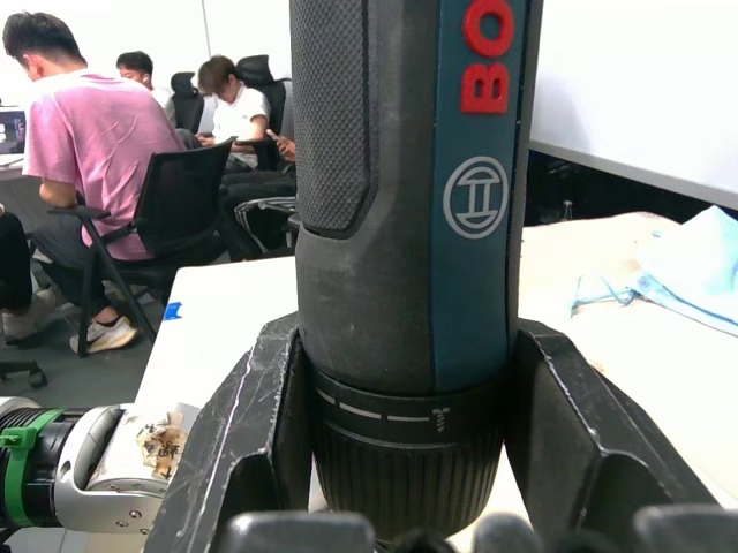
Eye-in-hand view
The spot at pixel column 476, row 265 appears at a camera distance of 6.5cm.
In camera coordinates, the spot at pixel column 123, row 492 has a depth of 20.3cm.
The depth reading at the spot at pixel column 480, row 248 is 6.4cm.
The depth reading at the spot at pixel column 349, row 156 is 6.1cm.
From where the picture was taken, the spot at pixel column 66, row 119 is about 125.4cm away.
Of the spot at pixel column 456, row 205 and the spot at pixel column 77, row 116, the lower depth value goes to the spot at pixel column 456, row 205.
